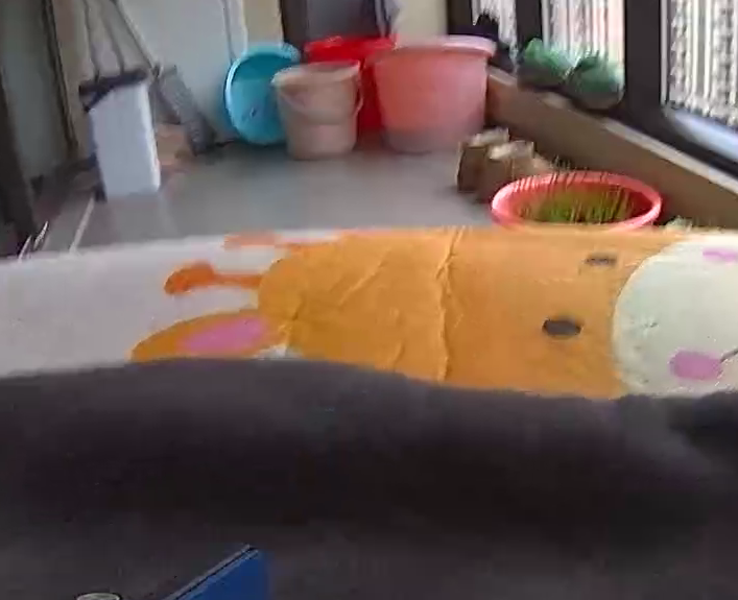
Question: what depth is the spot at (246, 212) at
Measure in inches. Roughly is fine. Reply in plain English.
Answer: About 65 inches.

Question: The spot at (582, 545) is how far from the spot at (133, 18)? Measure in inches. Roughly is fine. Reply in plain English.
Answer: About 106 inches apart.

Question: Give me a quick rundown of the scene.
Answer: It's a balcony-like indoor space with windows along the right side and several plastic tubs and buckets at the back. An orange cartoon animal print runs across the middle, with dark soft-looking material in front of it. A bit of something blue shows at the bottom edge.

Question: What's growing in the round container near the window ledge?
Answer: Green grass-like shoots are growing in the round red container.

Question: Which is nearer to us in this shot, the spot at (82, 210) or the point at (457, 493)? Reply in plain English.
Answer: The point at (457, 493), I think.

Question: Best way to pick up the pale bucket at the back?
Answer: Lift it by its handle.

